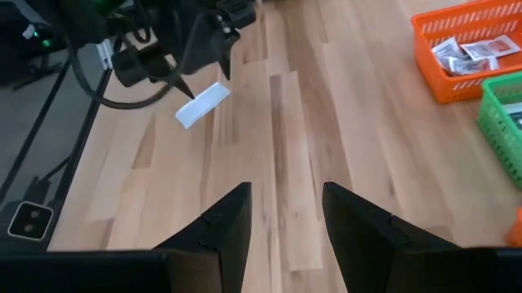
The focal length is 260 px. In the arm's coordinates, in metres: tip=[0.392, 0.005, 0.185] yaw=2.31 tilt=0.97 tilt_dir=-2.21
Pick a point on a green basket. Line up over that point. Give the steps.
Green basket: at (502, 86)
Spot straight below the gripper: (327, 266)
Gap right in the picture ≈ 0.196 m
Gap up in the picture ≈ 0.151 m
Picture right, in the arm's axes = (cos(yaw), sin(yaw)) = (cos(2.31), sin(2.31)) = (-0.674, 0.739)
Picture up, in the arm's axes = (-sin(yaw), cos(yaw)) = (-0.739, -0.674)
Move = gap right × picture right + gap up × picture up = 0.196 × (-0.674, 0.739) + 0.151 × (-0.739, -0.674) = (-0.244, 0.043) m
Goal = tip + move = (0.392, 0.005) + (-0.244, 0.043) = (0.148, 0.048) m
Length of the move = √((-0.244)² + 0.043²) = 0.248 m
Lined up before the move (within 0.02 m)? 0.248 ≥ 0.02, so no
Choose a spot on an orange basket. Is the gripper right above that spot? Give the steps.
Orange basket: at (474, 21)
Spot straight below the gripper: (327, 266)
Gap right in the picture ≈ 0.219 m
Gap up in the picture ≈ 0.270 m
Picture right, in the arm's axes = (cos(yaw), sin(yaw)) = (cos(2.31), sin(2.31)) = (-0.674, 0.739)
Picture up, in the arm's axes = (-sin(yaw), cos(yaw)) = (-0.739, -0.674)
Move = gap right × picture right + gap up × picture up = 0.219 × (-0.674, 0.739) + 0.270 × (-0.739, -0.674) = (-0.347, -0.020) m
Goal = tip + move = (0.392, 0.005) + (-0.347, -0.020) = (0.045, -0.015) m
Length of the move = √((-0.347)² + (-0.020)²) = 0.348 m
Lined up (within 0.02 m)? 0.348 ≥ 0.02, so no
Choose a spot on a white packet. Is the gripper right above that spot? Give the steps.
White packet: at (462, 67)
Spot straight below the gripper: (327, 266)
Gap right in the picture ≈ 0.192 m
Gap up in the picture ≈ 0.213 m
Picture right, in the arm's axes = (cos(yaw), sin(yaw)) = (cos(2.31), sin(2.31)) = (-0.674, 0.739)
Picture up, in the arm's axes = (-sin(yaw), cos(yaw)) = (-0.739, -0.674)
Move = gap right × picture right + gap up × picture up = 0.192 × (-0.674, 0.739) + 0.213 × (-0.739, -0.674) = (-0.287, -0.002) m
Goal = tip + move = (0.392, 0.005) + (-0.287, -0.002) = (0.105, 0.003) m
Length of the move = √((-0.287)² + (-0.002)²) = 0.287 m
Lined up (within 0.02 m)? 0.287 ≥ 0.02, so no
